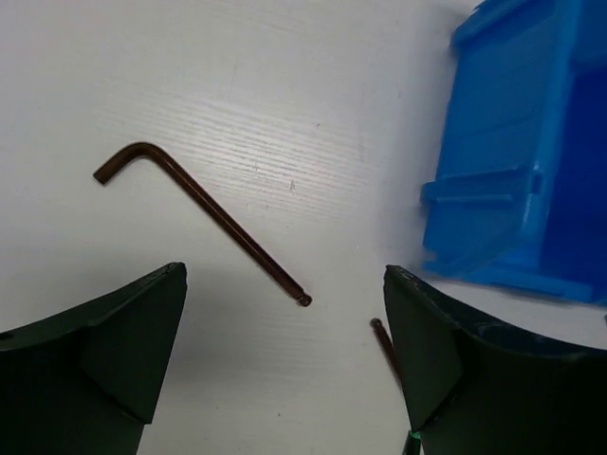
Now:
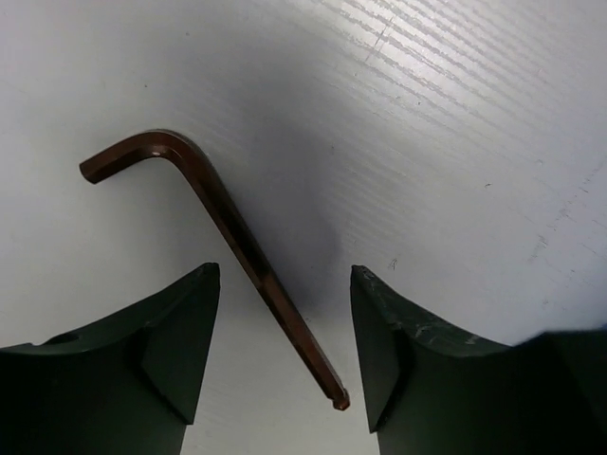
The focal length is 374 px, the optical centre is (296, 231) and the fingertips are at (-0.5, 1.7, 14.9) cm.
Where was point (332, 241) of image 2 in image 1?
[252, 180]
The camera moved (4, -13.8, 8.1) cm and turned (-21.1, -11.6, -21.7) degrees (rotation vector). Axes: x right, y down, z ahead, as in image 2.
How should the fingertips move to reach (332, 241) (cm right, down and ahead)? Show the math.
Same point in image 1: (252, 180)
Lens distortion: small
Corrected for the turn = (252, 180) rotated by (21.1, 11.6, 21.7) degrees = (380, 28)
Shift in y = 28 - 241 = -213 px
Pixels from centre = 28 - 231 = -203 px
Depth = (focal length * move down - pixels from centre * move ahead) / shift = (374 * (-13.8) - (-203) * 8.1) / (-213) = (-5161.2 - (-1644.3)) / (-213) = -3516.9 / (-213) = 16.5 cm
Right of the camera = (x - centre x) * depth / focal length = (332 - 296) * 16.5 / 374 = 1.6 cm
Down from the camera = (y - centre y) * depth / focal length = (241 - 231) * 16.5 / 374 = 0.4 cm
From the fingertips = (right, down, depth) - fingertips = (1.6, 0.4, 16.5) - (-0.5, 1.7, 14.9) = (2.1, -1.3, 1.6) cm
If I closed now, would that point be between the fingertips? no
